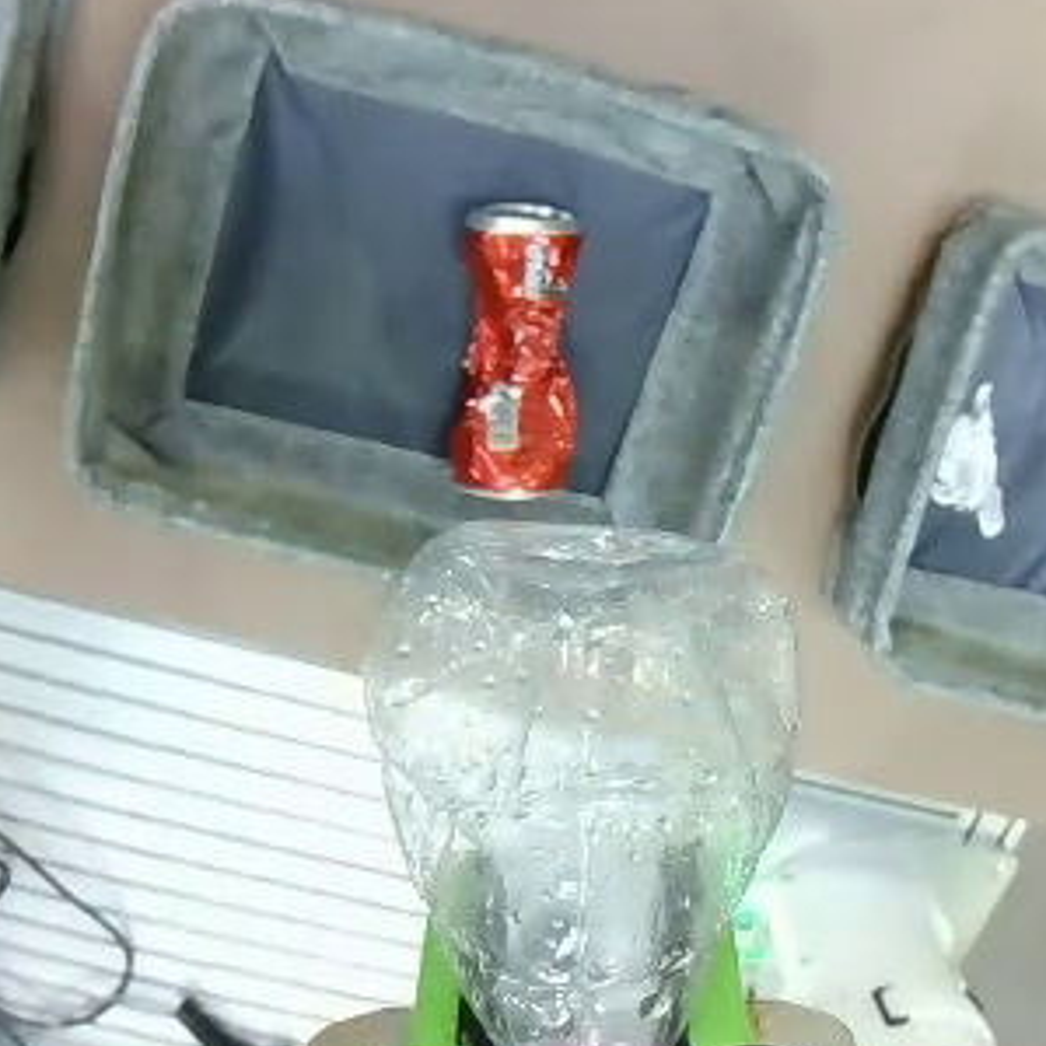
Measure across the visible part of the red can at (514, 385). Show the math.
Physical size ~ 12.9 cm
Edges: (513, 498), (518, 204)
Size in the image = sqrt((518 - 513)**2 + (498 - 204)**2) = 294 px
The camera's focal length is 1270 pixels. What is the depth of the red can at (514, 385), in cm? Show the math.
Depth = focal length * physical size / size in the image = 1270 * 12.9 / 294 = 55.7 cm
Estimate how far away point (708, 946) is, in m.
0.119
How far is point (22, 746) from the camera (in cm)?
81.6
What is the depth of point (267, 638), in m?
0.640
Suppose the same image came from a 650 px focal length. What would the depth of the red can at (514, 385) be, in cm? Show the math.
Depth = focal length * physical size / size in the image = 650 * 12.9 / 294 = 28.5 cm
